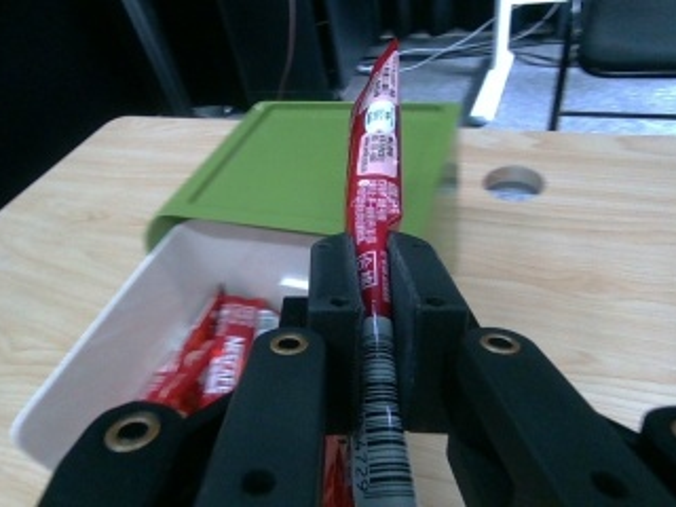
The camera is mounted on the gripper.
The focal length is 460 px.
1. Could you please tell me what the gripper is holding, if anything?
The gripper is holding a slim red packet with printed text and a barcode on it.
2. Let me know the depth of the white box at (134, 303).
22.8 cm
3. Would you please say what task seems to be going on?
It looks like red packets are being moved into or out of a white container with a green lid.
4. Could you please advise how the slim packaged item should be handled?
Please grip it gently but firmly so that the wrapper isn't crushed or torn.
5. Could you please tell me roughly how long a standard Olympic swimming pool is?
A standard Olympic swimming pool is 50 metres long.
